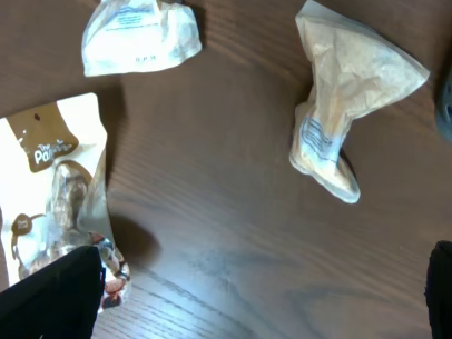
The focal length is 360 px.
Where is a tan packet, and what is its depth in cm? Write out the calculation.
Location: (42, 145)
Opposite edges: (2, 224), (105, 198)
Apparent span = √((105 − 2)² + (224 − 198)²) = 106 px
True span ≈ 11.2 cm
Depth = focal length × true span / apparent span = 360 × 11.2 / 106 = 38.0 cm
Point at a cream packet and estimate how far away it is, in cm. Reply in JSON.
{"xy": [141, 35], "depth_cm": 36.3}
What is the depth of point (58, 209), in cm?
34.6
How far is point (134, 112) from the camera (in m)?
0.402
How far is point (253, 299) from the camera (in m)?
0.375
